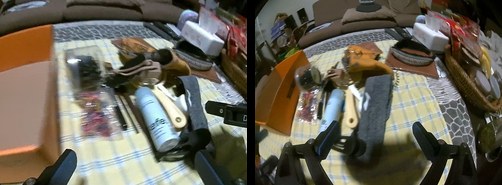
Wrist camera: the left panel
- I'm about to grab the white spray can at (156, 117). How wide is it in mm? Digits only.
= 36
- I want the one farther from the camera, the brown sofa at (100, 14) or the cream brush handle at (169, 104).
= brown sofa
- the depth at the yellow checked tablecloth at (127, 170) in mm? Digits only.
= 193
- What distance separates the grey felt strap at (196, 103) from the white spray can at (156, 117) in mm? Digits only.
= 101
